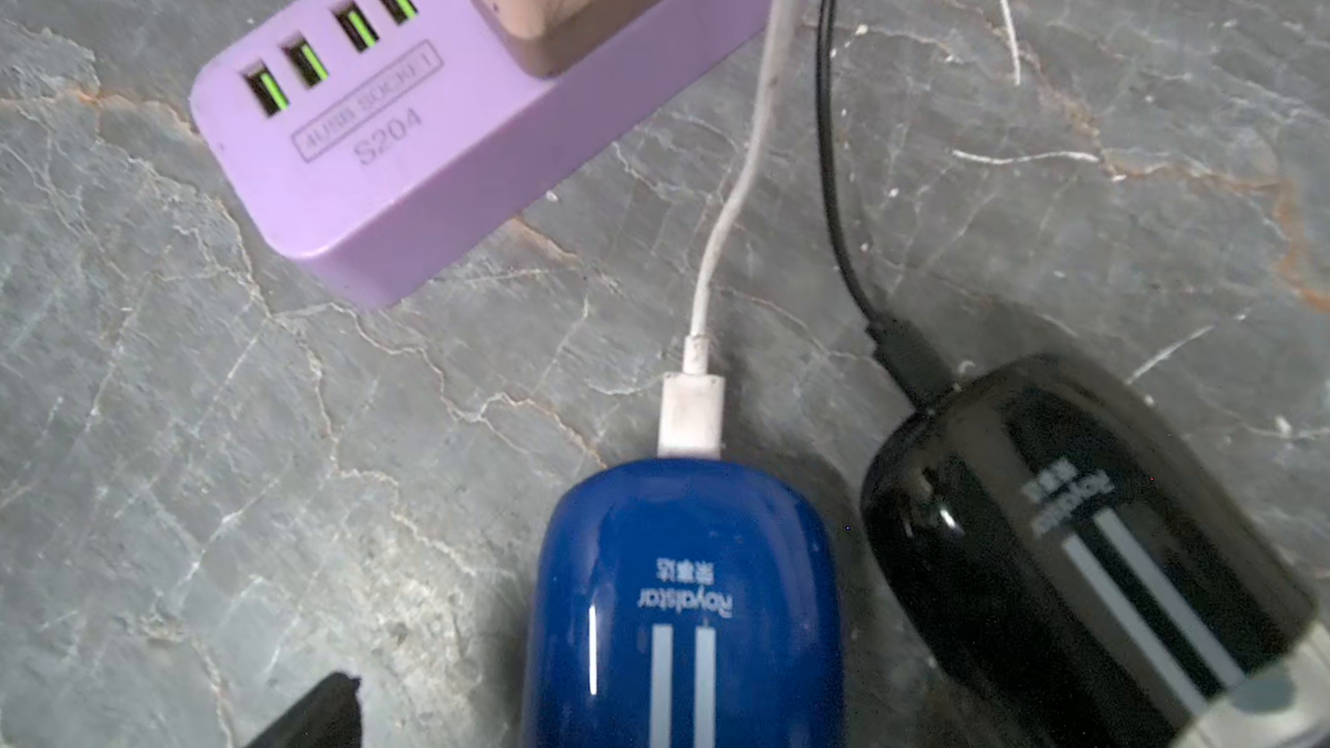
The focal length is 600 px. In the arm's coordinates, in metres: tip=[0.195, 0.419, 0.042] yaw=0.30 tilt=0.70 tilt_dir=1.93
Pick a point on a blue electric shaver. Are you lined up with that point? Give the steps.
Blue electric shaver: at (680, 656)
Spot straight below the gripper: (652, 701)
Gap right in the picture ~ 0.004 m
Gap up in the picture ~ 0.007 m
Picture right, in the arm's axes = (cos(yaw), sin(yaw)) = (cos(0.30), sin(0.30)) = (0.955, 0.296)
Picture up, in the arm's axes = (-sin(yaw), cos(yaw)) = (-0.296, 0.955)
Move = gap right * picture right + gap up * picture up = 0.004 * (0.955, 0.296) + 0.007 * (-0.296, 0.955) = (0.002, 0.008) m
New position = tip + move = (0.195, 0.419) + (0.002, 0.008) = (0.197, 0.427) m
Length of the move = sqrt(0.002**2 + 0.008**2) = 0.008 m
Lined up (within 0.02 m)? 0.008 < 0.02, so yes
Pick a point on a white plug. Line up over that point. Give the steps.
White plug: at (691, 412)
Spot straight below the gripper: (652, 701)
Gap right in the picture ~ 0.007 m
Gap up in the picture ~ 0.046 m
Picture right, in the arm's axes = (cos(yaw), sin(yaw)) = (cos(0.30), sin(0.30)) = (0.955, 0.296)
Picture up, in the arm's axes = (-sin(yaw), cos(yaw)) = (-0.296, 0.955)
Move = gap right * picture right + gap up * picture up = 0.007 * (0.955, 0.296) + 0.046 * (-0.296, 0.955) = (-0.007, 0.046) m
New position = tip + move = (0.195, 0.419) + (-0.007, 0.046) = (0.188, 0.465) m
Length of the move = sqrt((-0.007)**2 + 0.046**2) = 0.047 m
Lined up before the move (within 0.02 m)? 0.047 >= 0.02, so no
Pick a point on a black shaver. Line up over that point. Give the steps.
Black shaver: at (1093, 594)
Spot straight below the gripper: (652, 701)
Gap right in the picture ~ 0.067 m
Gap up in the picture ~ 0.016 m
Picture right, in the arm's axes = (cos(yaw), sin(yaw)) = (cos(0.30), sin(0.30)) = (0.955, 0.296)
Picture up, in the arm's axes = (-sin(yaw), cos(yaw)) = (-0.296, 0.955)
Move = gap right * picture right + gap up * picture up = 0.067 * (0.955, 0.296) + 0.016 * (-0.296, 0.955) = (0.059, 0.035) m
New position = tip + move = (0.195, 0.419) + (0.059, 0.035) = (0.254, 0.454) m
Length of the move = sqrt(0.059**2 + 0.035**2) = 0.069 m
Lined up before the move (within 0.02 m)? 0.069 >= 0.02, so no
